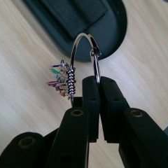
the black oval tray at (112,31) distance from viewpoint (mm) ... 316
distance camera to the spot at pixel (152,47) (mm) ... 344
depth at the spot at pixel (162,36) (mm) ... 348
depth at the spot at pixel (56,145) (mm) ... 54
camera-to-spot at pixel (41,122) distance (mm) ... 299
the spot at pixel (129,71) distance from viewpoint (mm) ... 335
